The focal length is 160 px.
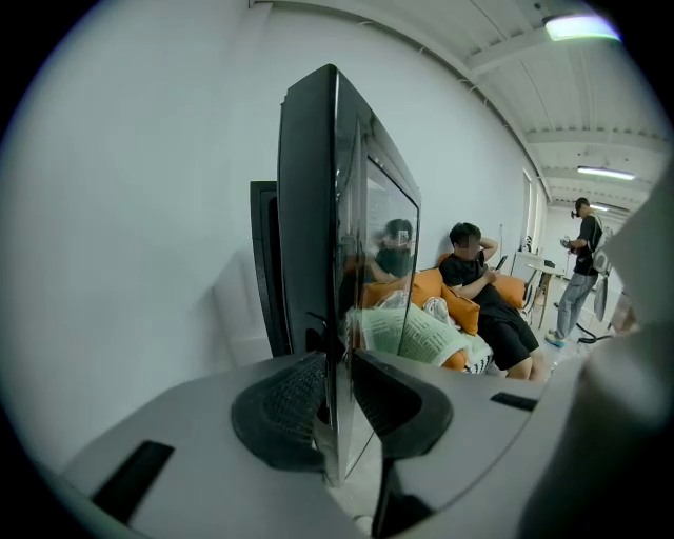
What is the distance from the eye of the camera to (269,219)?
285mm

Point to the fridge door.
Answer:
[311, 233]

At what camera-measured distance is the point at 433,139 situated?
888 mm

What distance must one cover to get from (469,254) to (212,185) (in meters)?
1.578

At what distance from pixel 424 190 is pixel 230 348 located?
5.115ft

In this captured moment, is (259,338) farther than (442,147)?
No

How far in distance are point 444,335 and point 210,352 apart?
3.145 ft

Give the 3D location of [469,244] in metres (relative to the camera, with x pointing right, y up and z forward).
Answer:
(0.933, 0.189, 0.943)

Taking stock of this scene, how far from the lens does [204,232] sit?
0.589m

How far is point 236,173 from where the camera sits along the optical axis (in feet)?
1.910

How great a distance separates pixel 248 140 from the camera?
55.7 centimetres

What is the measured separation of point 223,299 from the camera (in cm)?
68.3

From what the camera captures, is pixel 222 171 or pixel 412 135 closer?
pixel 222 171

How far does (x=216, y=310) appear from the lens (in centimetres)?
65.9

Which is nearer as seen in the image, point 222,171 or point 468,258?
point 222,171

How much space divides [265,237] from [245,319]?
2.129ft

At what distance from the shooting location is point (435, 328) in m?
0.549

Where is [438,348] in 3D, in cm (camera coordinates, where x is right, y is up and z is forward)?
(36.0, -28.2, 48.5)
